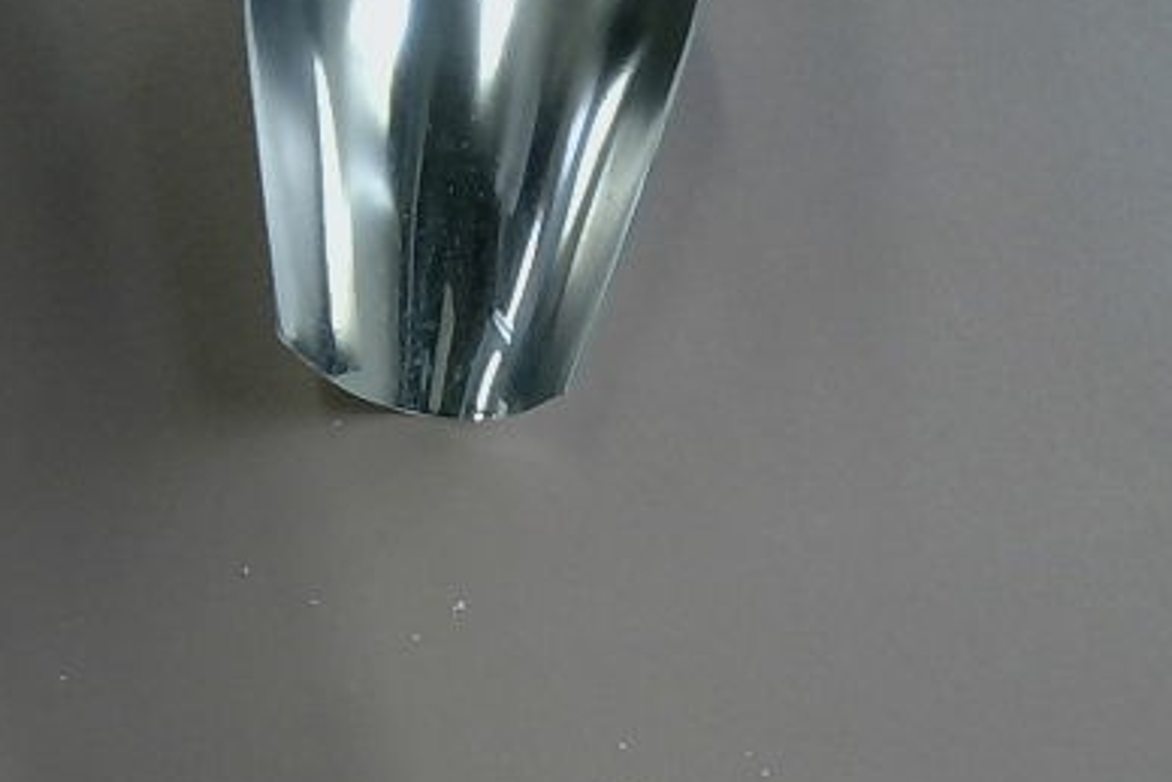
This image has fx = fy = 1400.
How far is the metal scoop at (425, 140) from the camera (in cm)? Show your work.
Real size ≈ 8.9 cm
Opposite edges: (255, 140), (660, 140)
Apparent size = 660 − 255 = 405 px
Depth = focal length × real size ÷ apparent size = 1400 × 8.9 ÷ 405 = 30.8 cm
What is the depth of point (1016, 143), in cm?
33.2
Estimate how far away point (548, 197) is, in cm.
31.3
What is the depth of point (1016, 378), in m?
0.34
